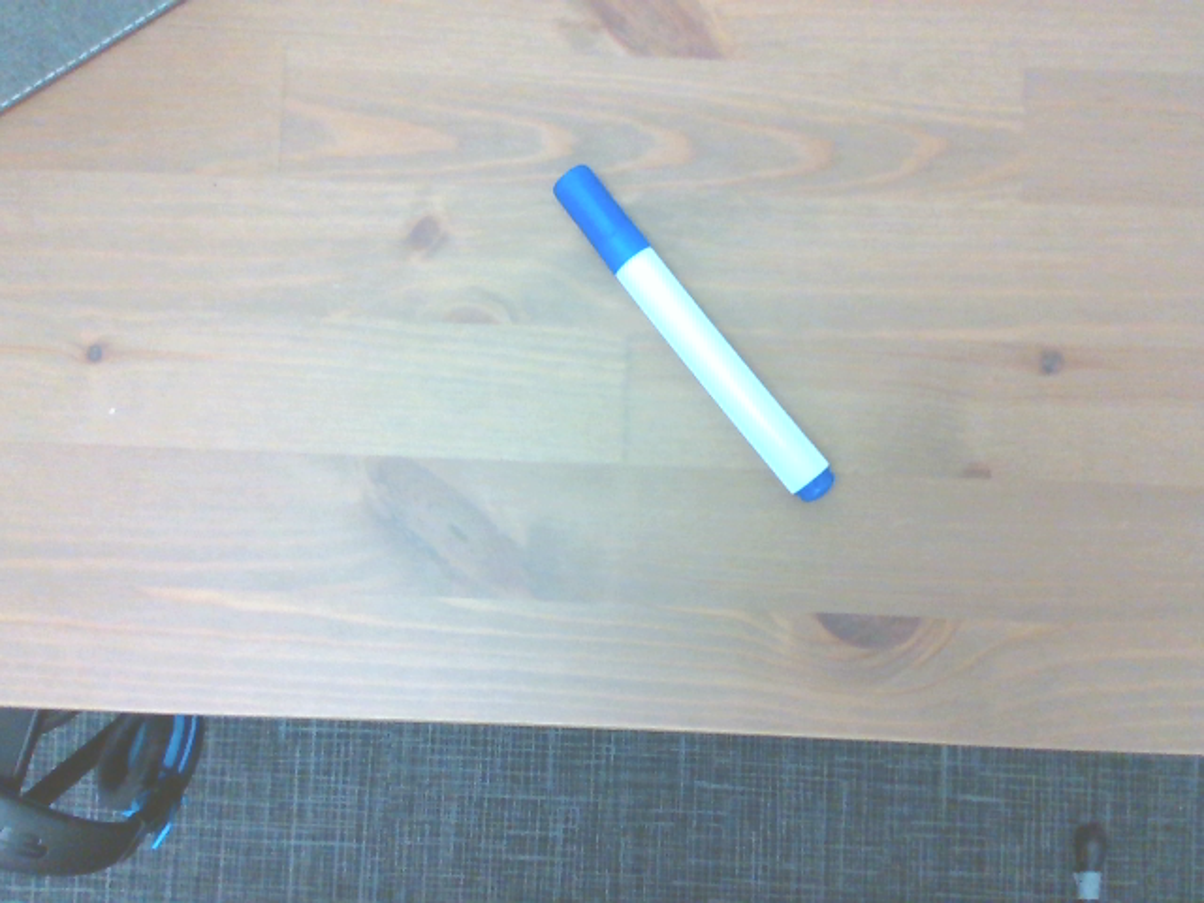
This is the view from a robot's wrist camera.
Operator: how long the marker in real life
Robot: I make the marker about 13.4 cm.
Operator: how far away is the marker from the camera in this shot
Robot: The depth is 36.8 cm.
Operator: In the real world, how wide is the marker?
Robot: Maybe 1.5 cm.
